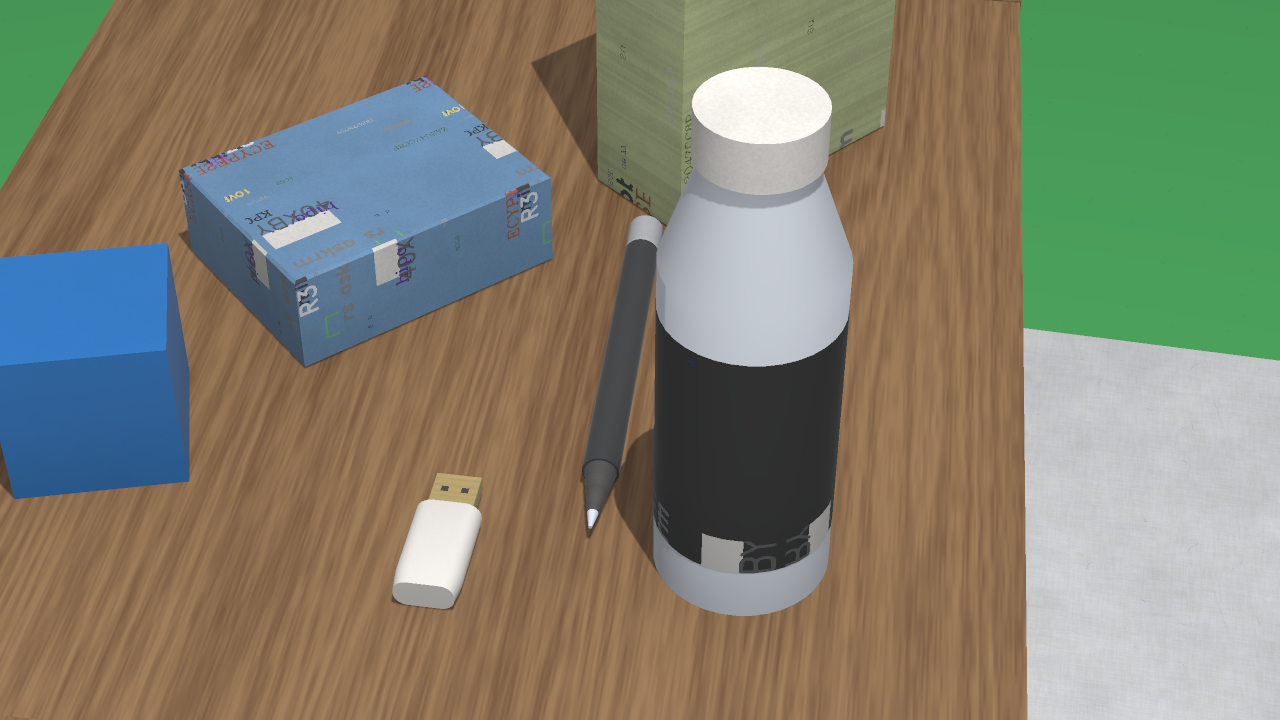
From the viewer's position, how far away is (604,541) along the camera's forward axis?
55.6 cm

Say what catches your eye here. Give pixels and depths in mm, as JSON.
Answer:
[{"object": "bottle", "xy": [750, 349], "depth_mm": 482}, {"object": "pen", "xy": [620, 364], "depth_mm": 595}]

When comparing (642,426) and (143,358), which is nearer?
(143,358)

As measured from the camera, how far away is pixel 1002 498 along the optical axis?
0.57 m

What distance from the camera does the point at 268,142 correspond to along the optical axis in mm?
639

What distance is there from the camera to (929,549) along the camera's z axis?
1.819 ft

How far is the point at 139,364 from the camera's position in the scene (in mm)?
545

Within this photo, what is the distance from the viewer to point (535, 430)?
58.9 centimetres

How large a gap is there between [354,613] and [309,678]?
23mm

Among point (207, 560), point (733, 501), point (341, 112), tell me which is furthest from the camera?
point (341, 112)

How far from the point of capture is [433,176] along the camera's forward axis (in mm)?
626

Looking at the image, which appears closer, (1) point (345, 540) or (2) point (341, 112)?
(1) point (345, 540)

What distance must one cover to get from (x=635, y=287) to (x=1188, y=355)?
2.509 ft

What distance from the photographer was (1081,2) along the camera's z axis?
11.190 ft

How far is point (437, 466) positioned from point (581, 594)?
61 millimetres

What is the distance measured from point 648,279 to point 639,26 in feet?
0.24

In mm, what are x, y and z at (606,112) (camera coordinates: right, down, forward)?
(-10, -75, 657)

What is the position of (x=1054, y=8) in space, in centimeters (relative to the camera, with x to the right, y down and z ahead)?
(64.6, -54.8, 339.6)
